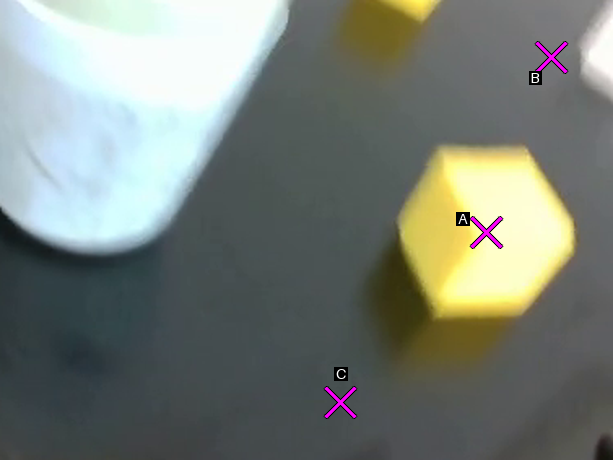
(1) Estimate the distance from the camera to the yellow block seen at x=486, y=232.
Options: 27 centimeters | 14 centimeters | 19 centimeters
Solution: 27 centimeters
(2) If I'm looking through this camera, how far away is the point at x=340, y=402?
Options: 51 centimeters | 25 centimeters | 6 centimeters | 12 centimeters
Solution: 25 centimeters
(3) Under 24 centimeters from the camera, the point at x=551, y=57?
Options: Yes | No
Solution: No
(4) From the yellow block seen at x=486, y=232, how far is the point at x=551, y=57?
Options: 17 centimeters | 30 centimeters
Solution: 17 centimeters
